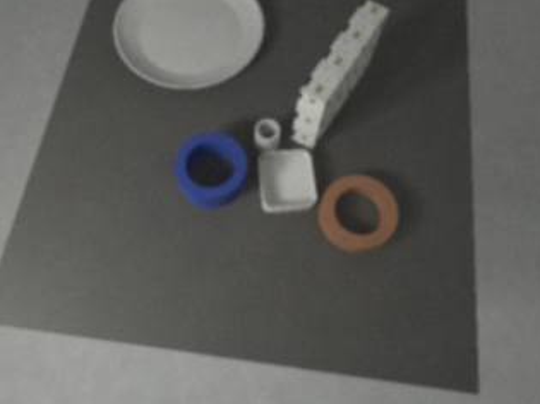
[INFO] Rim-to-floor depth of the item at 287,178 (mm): 19
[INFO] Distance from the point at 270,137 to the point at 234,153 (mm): 86
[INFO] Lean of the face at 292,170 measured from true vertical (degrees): 90
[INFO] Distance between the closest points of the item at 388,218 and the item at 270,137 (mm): 108
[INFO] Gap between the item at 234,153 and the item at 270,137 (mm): 31
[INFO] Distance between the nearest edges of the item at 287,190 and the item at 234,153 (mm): 20
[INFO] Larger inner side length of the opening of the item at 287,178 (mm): 89
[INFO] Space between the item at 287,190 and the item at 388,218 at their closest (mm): 9
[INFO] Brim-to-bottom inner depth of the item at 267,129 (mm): 42
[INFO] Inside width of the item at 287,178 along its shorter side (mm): 78
